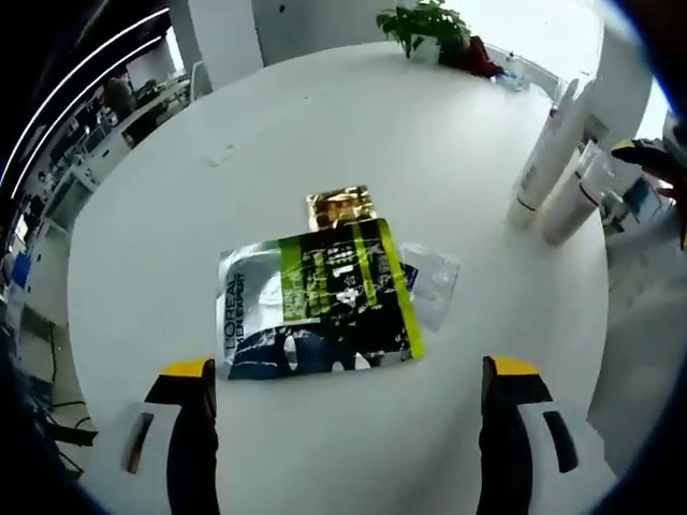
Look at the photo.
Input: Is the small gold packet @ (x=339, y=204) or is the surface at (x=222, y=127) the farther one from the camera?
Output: the surface at (x=222, y=127)
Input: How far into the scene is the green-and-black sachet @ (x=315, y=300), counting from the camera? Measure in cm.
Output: approx. 17.0 centimetres
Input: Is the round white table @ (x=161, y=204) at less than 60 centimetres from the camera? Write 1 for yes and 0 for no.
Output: 1
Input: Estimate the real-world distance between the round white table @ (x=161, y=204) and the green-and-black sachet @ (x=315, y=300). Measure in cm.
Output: approx. 29.6 centimetres
